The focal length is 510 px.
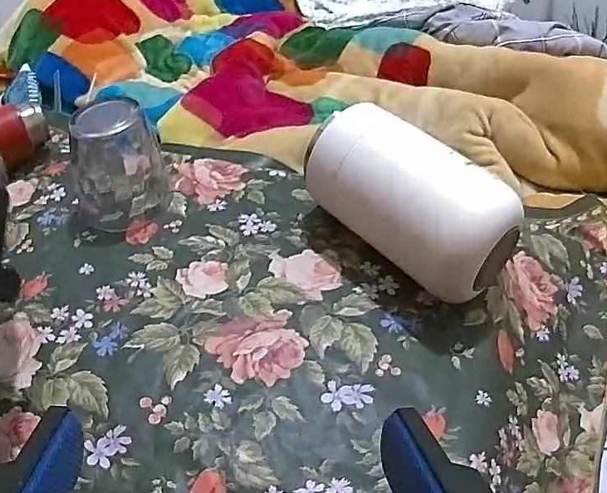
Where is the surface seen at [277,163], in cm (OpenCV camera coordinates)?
(-2.8, -9.3, 57.0)

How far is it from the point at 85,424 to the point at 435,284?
0.721ft

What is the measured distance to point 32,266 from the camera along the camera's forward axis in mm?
340

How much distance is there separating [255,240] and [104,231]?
11.5cm

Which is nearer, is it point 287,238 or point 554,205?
point 287,238

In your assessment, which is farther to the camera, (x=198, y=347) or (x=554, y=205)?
(x=554, y=205)

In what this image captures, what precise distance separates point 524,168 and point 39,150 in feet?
1.83

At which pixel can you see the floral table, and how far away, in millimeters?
(285, 371), 290 millimeters

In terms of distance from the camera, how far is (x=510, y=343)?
1.073ft

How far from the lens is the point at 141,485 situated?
0.773ft

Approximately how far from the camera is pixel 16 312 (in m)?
0.31

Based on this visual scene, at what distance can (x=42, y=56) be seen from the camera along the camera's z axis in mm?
710

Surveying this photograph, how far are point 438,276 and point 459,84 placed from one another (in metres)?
0.50

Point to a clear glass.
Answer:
[119,172]

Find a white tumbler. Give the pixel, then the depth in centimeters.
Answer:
(409, 213), 29.8 centimeters

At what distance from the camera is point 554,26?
2.382ft

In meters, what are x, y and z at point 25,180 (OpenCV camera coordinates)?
(-0.252, -0.065, 0.421)

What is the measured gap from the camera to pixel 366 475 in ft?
0.81

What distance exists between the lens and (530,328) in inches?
13.93

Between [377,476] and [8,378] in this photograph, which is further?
[8,378]
